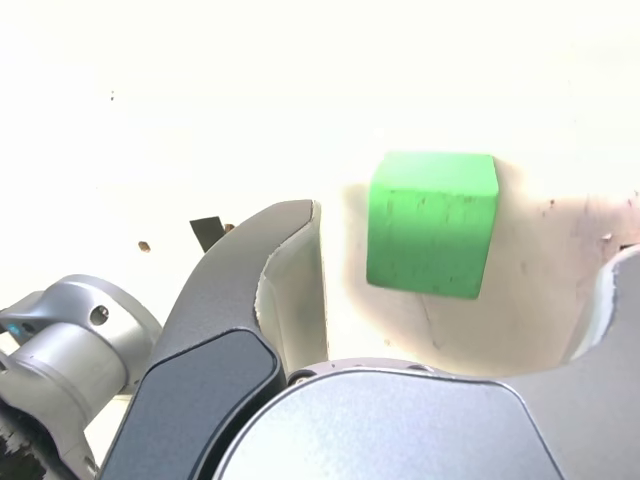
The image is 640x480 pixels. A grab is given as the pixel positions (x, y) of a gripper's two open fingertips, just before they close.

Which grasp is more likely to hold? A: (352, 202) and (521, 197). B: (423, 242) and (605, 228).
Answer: A

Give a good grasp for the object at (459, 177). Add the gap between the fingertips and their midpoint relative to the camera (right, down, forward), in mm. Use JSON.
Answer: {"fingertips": [[353, 198], [515, 215]], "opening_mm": 61, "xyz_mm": [44, -13, 153]}

